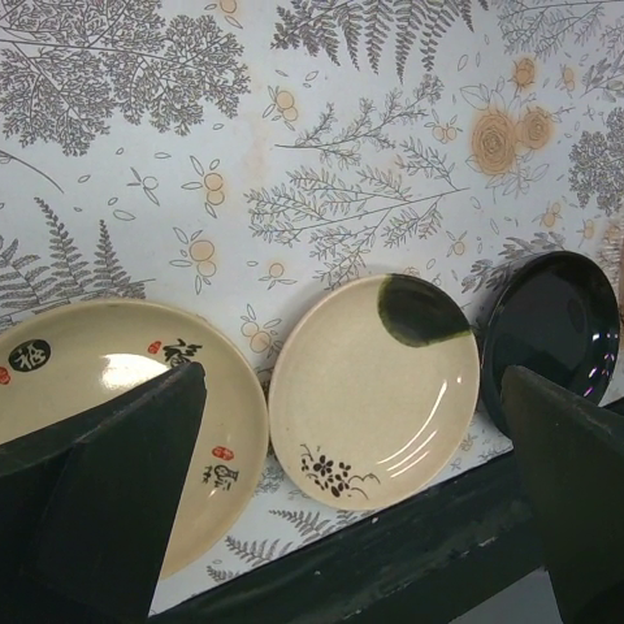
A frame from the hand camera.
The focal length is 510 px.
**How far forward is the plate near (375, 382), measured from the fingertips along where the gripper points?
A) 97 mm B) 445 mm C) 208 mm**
A) 97 mm

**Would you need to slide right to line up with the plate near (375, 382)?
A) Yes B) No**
A) Yes

